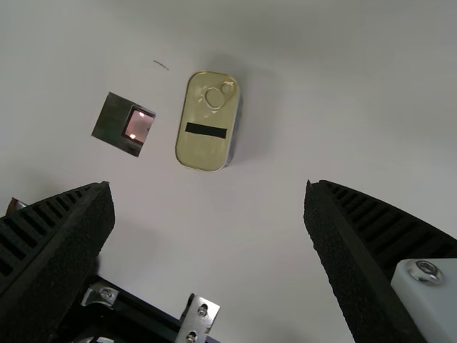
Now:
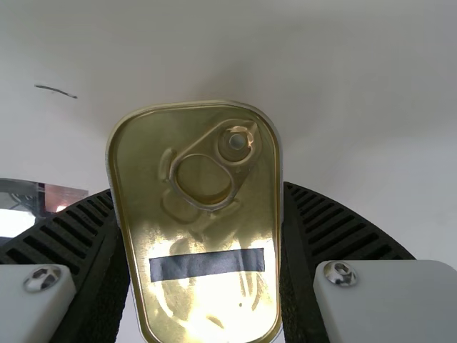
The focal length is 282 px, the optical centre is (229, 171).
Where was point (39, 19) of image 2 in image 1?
[166, 35]
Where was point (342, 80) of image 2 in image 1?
[291, 92]
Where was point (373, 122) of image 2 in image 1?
[303, 117]
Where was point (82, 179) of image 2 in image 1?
[155, 107]
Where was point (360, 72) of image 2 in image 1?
[301, 91]
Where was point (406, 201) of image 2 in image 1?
[315, 167]
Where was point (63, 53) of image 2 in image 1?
[170, 50]
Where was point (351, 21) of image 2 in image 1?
[300, 67]
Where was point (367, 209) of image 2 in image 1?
[292, 164]
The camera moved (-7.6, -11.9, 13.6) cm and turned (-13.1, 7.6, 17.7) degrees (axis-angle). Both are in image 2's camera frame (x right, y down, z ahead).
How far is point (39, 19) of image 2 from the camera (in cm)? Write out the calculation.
Match in image 1: (166, 35)
Lens distortion: small
With the camera's turn undone = (166, 35) rotated by (13.1, -7.6, -17.7) degrees = (54, -26)
Disparity in y = -26 - 19 = -45 px
Pixels from centre = -26 - 171 = -197 px
Depth = (focal length * move down - pixels from centre * move ahead) / disparity = (282 * (-11.9) - (-197) * 13.6) / (-45) = (-3355.8 - (-2679.2)) / (-45) = -676.6 / (-45) = 15.0 cm
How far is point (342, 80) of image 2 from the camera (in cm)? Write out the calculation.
Match in image 1: (291, 92)
Lens distortion: small
With the camera's turn undone = (291, 92) rotated by (13.1, -7.6, -17.7) degrees = (218, 8)
Disparity in x = 218 - 342 = -124 px
Pixels from centre = 218 - 229 = -11 px
Depth = (focal length * move right - pixels from centre * move ahead) / disparity = (282 * (-7.6) - (-11) * 13.6) / (-124) = (-2143.2 - (-149.6)) / (-124) = -1993.6 / (-124) = 16.1 cm
